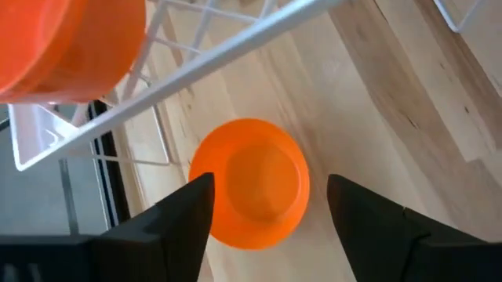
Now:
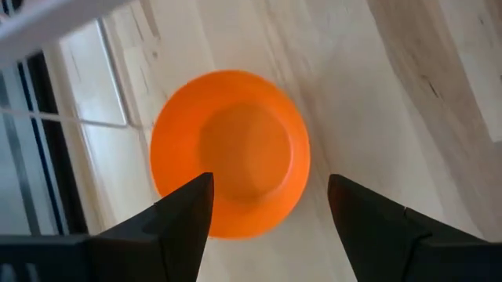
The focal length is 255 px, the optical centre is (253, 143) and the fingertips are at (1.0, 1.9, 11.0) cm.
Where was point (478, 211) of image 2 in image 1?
[464, 222]
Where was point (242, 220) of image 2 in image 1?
[262, 235]
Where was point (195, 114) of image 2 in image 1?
[221, 153]
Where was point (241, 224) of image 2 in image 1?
[262, 238]
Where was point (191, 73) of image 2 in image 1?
[217, 120]
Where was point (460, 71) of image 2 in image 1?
[430, 105]
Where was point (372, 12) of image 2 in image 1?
[354, 63]
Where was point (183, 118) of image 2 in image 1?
[212, 156]
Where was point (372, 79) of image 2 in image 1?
[360, 116]
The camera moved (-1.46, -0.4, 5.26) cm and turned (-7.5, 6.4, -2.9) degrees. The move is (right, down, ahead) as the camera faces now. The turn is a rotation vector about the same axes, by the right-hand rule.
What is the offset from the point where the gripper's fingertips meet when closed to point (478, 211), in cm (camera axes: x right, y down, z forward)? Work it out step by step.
Same point in image 1: (464, 222)
Lens distortion: small
With the camera's turn undone = (464, 222) rotated by (7.5, -6.4, 2.9) degrees = (411, 191)
Disparity in x = 411 - 478 = -67 px
Pixels from centre = 411 - 253 = 158 px
Depth = (focal length · move right - pixels from centre · move ahead) / disparity = (255 · (-1.46) - 158 · 5.26) / (-67) = (-372.3 - 831.08) / (-67) = -1203.38 / (-67) = 18.0 cm
Right of the camera ≈ 16.2 cm
Down from the camera ≈ 4.8 cm
Offset = (right, down, depth) - fingertips = (16.2, 4.8, 18.0) - (1.0, 1.9, 11.0) = (15.2, 2.9, 7.0) cm
Would closing now pinch that exact spot? no
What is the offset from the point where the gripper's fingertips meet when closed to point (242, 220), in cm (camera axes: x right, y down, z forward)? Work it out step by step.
Same point in image 1: (262, 235)
Lens distortion: small
With the camera's turn undone = (262, 235) rotated by (7.5, -6.4, 2.9) degrees = (230, 199)
Disparity in y = 199 - 220 = -21 px
Pixels from centre = 199 - 143 = 56 px
Depth = (focal length · move down - pixels from centre · move ahead) / disparity = (255 · (-0.4) - 56 · 5.26) / (-21) = (-102 - 294.56) / (-21) = -396.56 / (-21) = 18.9 cm
Right of the camera = (x - centre x) · depth / focal length = (242 - 253) · 18.9 / 255 = -0.8 cm
Down from the camera = (y - centre y) · depth / focal length = (220 - 143) · 18.9 / 255 = 5.7 cm
Offset = (right, down, depth) - fingertips = (-0.8, 5.7, 18.9) - (1.0, 1.9, 11.0) = (-1.8, 3.8, 7.9) cm
Would closing now pinch that exact spot? no
